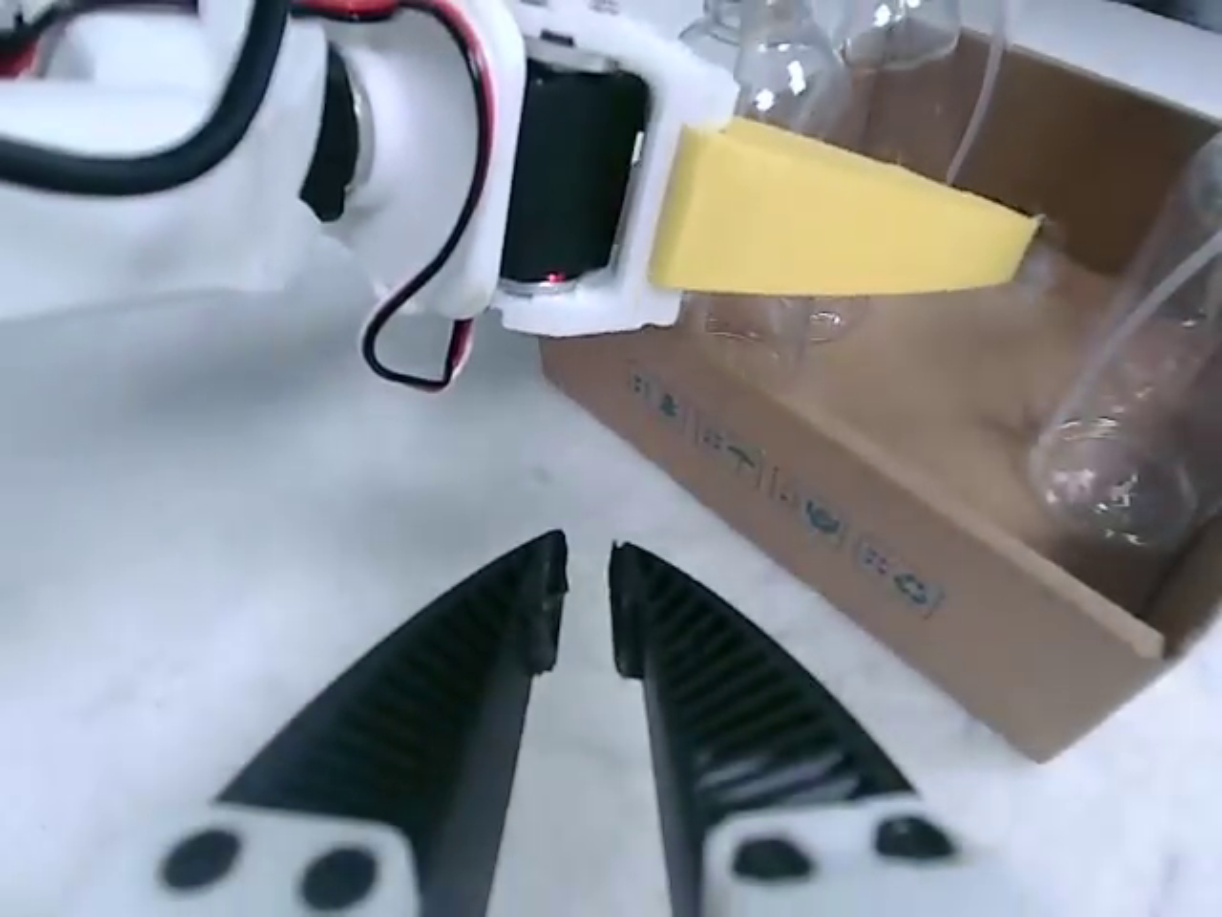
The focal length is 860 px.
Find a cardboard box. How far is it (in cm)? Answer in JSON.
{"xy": [875, 472], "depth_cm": 15.8}
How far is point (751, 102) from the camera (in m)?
0.174
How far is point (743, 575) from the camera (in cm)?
21.1
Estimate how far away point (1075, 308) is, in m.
0.257
